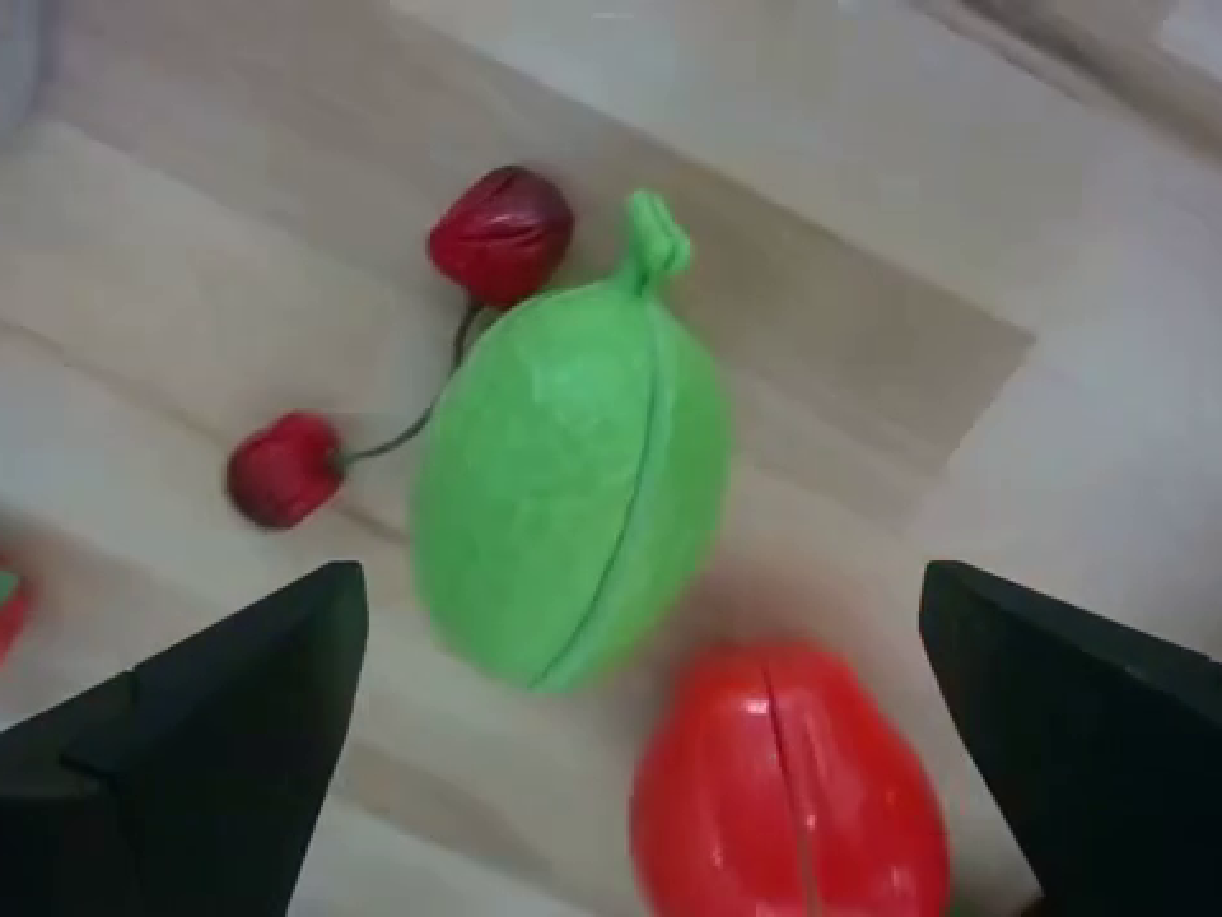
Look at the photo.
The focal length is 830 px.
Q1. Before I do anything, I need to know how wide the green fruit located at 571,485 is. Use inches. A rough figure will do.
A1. About 2 in.

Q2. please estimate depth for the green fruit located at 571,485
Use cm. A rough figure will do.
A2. About 11 cm.

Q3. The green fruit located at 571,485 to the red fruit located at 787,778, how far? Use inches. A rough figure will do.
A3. About 3 in.

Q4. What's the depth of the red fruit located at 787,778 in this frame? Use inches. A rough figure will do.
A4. About 6 in.

